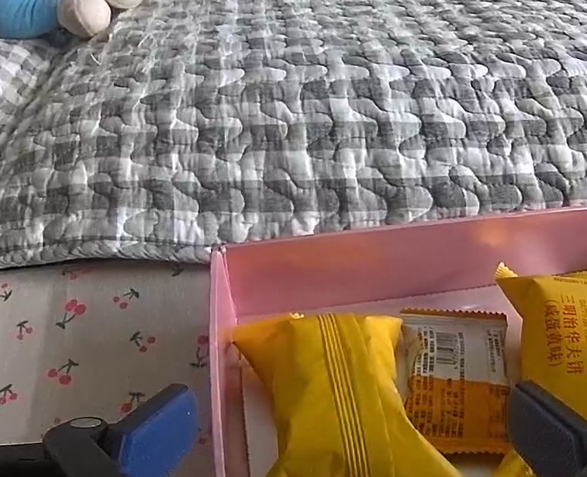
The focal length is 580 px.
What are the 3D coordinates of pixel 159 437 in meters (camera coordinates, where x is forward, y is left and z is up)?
(0.116, 0.029, -0.042)

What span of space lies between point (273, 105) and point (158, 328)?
0.141 meters

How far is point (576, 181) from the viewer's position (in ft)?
0.988

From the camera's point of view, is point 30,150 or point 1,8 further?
point 1,8

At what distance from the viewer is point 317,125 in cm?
31.9

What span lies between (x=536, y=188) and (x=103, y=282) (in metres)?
0.244

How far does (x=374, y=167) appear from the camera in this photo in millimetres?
310

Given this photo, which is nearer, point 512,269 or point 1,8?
point 512,269

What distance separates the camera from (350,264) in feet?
0.864

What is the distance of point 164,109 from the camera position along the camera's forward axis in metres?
0.334

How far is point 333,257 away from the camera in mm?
260

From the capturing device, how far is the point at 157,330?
0.920ft

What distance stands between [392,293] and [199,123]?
0.147 metres

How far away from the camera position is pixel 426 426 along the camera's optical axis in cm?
21.3

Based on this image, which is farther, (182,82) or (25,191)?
(182,82)

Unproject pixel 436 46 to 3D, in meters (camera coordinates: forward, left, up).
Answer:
(0.365, -0.094, 0.129)

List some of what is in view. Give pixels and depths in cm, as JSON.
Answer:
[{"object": "grey checked quilt", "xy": [392, 88], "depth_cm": 33.1}, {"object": "plain yellow packet", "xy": [353, 414], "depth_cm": 17.5}, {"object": "pink box", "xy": [430, 259], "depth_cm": 26.6}, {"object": "labelled yellow packet", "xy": [577, 345], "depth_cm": 19.6}]

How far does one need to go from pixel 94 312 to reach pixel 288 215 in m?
0.114
